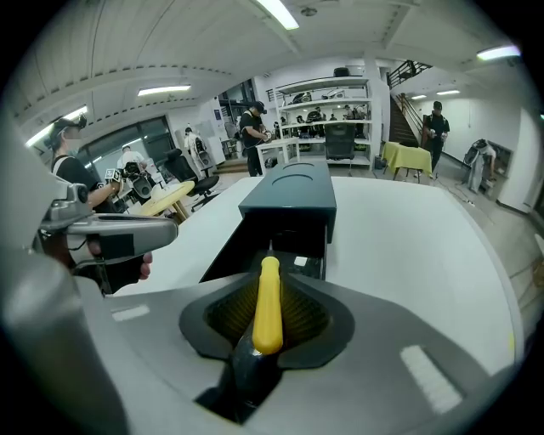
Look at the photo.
### Given 3 m, is the point at [219, 159] nearer the camera than that? Return JSON.
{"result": false}

### Is the point at [219, 117] farther from the camera than the open drawer? Return JSON.
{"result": true}

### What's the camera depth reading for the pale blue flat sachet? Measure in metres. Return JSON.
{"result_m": null}

